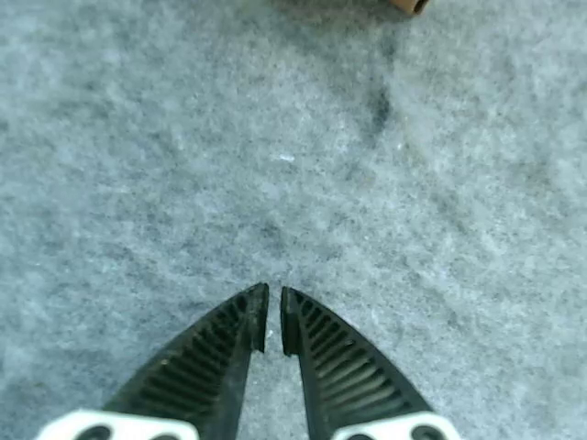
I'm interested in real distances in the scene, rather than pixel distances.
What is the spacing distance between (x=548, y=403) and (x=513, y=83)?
0.372 feet

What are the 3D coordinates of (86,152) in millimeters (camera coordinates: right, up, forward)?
(-67, 21, 128)

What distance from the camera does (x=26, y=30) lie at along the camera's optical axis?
12.9 cm

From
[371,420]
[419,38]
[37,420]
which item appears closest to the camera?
[371,420]

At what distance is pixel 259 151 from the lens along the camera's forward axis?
13.6 centimetres

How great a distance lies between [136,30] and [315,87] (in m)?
0.061

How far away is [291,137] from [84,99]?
0.214ft

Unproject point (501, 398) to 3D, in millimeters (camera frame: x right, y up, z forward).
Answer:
(66, -60, 140)

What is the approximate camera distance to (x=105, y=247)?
0.126 meters

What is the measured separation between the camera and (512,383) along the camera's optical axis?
0.141m

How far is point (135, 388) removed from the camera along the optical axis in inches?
3.18

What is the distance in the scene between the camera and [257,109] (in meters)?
0.137

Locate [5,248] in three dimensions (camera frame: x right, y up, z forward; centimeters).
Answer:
(-8.8, -0.8, 12.2)

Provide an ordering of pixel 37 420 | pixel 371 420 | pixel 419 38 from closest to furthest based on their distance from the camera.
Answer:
pixel 371 420 → pixel 37 420 → pixel 419 38

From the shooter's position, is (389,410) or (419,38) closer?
(389,410)

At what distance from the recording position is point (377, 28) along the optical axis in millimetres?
146

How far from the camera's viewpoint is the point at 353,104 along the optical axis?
0.142 metres

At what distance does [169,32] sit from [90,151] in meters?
0.046

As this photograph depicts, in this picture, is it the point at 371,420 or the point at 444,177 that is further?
the point at 444,177

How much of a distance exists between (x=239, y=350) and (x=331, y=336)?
0.022 meters

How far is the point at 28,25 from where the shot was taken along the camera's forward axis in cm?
12.9

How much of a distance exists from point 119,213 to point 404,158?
0.094 meters

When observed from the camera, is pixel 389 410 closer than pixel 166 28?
Yes
